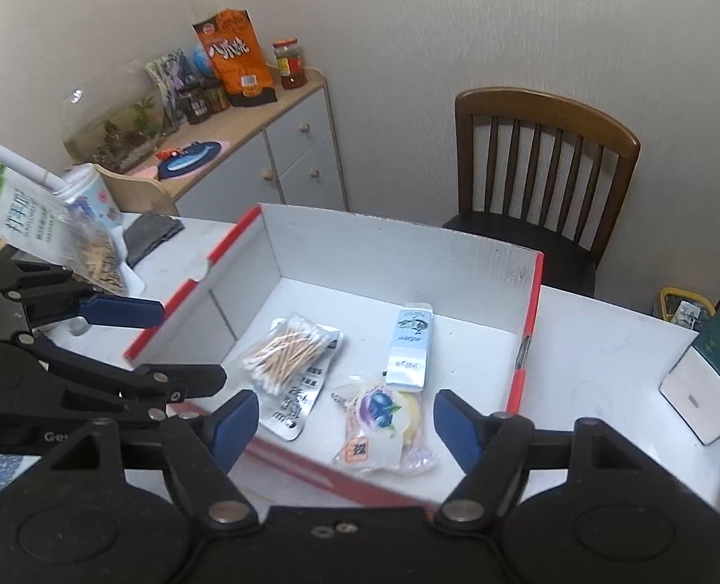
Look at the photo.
**Can you tell how far point (269, 128) is from the camera?
A: 44.7 centimetres B: 80.6 centimetres**
B

**Which is closer: point (651, 135), point (219, 332)?
A: point (219, 332) B: point (651, 135)**
A

**Guess how far point (187, 156) is from the lens.
A: 35.6 centimetres B: 70.6 centimetres**
B

**Who is nearer to the camera, point (487, 396) or point (560, 19)?
A: point (560, 19) B: point (487, 396)**
B

**Along the viewing direction, how far away is point (476, 30)?
A: 73.2 centimetres B: 149.2 centimetres**
A

**What distance is there between point (219, 332) and point (476, 30)?
A: 83.6 centimetres B: 54.8 centimetres**
A

